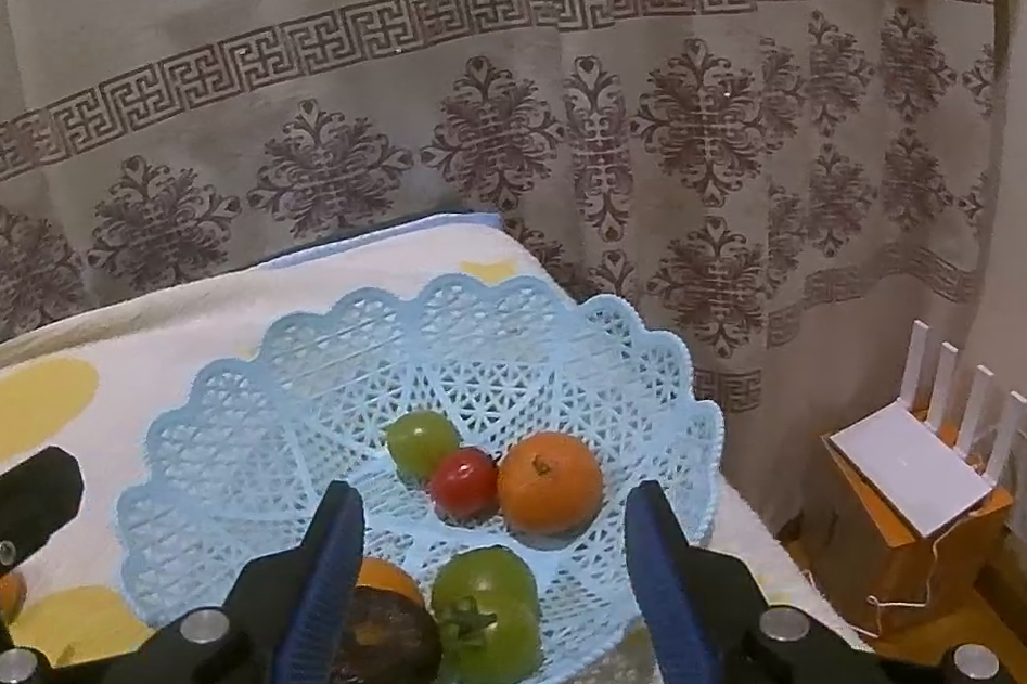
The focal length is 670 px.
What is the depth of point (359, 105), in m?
0.53
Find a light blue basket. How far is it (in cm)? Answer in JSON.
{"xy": [239, 465], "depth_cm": 26.5}
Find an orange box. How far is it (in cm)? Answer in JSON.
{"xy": [865, 553], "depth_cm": 76.2}
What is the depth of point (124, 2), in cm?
42.9
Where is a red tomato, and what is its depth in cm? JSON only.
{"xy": [462, 485], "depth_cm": 24.6}
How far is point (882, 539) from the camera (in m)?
0.72
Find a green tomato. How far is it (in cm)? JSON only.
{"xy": [420, 436], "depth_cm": 26.5}
